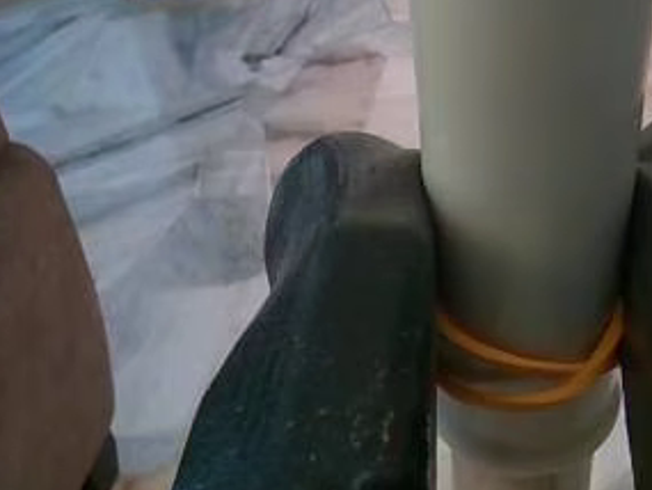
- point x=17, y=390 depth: 99.4 centimeters.
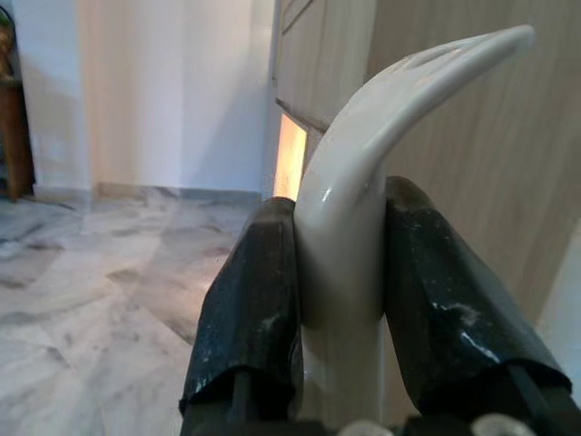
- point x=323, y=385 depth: 8.4 centimeters.
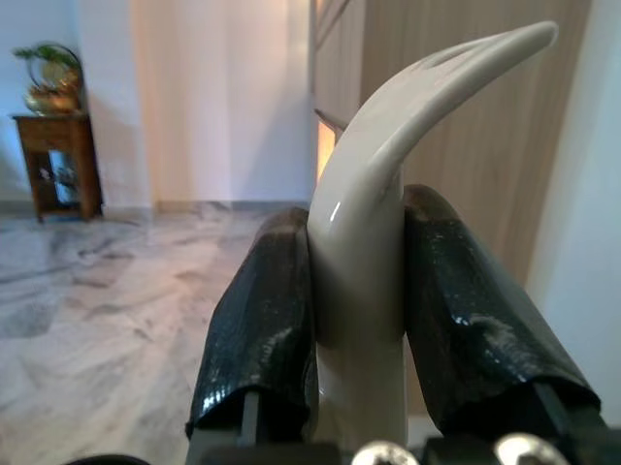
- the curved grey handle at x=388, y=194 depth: 7.3 centimeters.
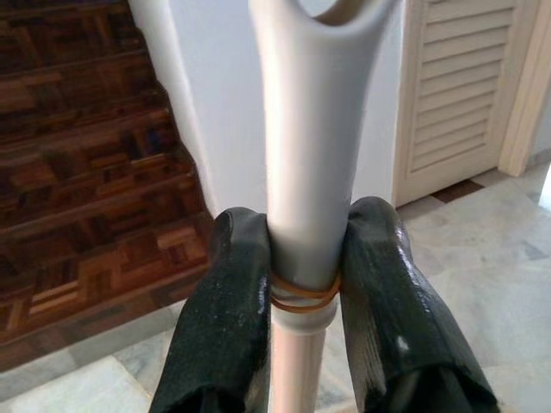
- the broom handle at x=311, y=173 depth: 7.2 centimeters.
